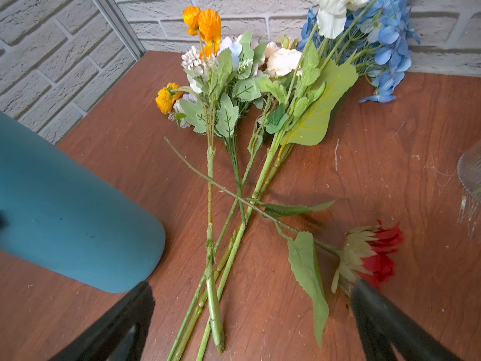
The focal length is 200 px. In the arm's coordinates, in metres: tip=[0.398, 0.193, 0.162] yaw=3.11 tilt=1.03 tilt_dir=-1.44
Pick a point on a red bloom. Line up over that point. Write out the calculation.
Red bloom: at (372, 253)
Spot straight below the gripper: (289, 302)
Gap right in the picture ≈ 0.076 m
Gap up in the picture ≈ 0.031 m
Picture right, in the arm's axes = (cos(yaw), sin(yaw)) = (cos(3.11), sin(3.11)) = (-1.000, 0.032)
Picture up, in the arm's axes = (-sin(yaw), cos(yaw)) = (-0.032, -1.000)
Move = gap right · picture right + gap up · picture up = 0.076 · (-1.000, 0.032) + 0.031 · (-0.032, -1.000) = (-0.077, -0.029) m
Target = tip + move = (0.398, 0.193) + (-0.077, -0.029) = (0.321, 0.164) m
Length of the move = √((-0.077)² + (-0.029)²) = 0.082 m
Lined up before the move (within 0.02 m)? 0.082 ≥ 0.02, so no
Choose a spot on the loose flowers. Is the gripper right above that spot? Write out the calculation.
Loose flowers: at (227, 115)
Spot straight below the gripper: (289, 302)
Gap right in the picture ≈ -0.069 m
Gap up in the picture ≈ 0.227 m
Picture right, in the arm's axes = (cos(yaw), sin(yaw)) = (cos(3.11), sin(3.11)) = (-1.000, 0.032)
Picture up, in the arm's axes = (-sin(yaw), cos(yaw)) = (-0.032, -1.000)
Move = gap right · picture right + gap up · picture up = -0.069 · (-1.000, 0.032) + 0.227 · (-0.032, -1.000) = (0.062, -0.229) m
Target = tip + move = (0.398, 0.193) + (0.062, -0.229) = (0.460, -0.036) m
Length of the move = √(0.062² + (-0.229)²) = 0.237 m
Lined up (within 0.02 m)? 0.237 ≥ 0.02, so no
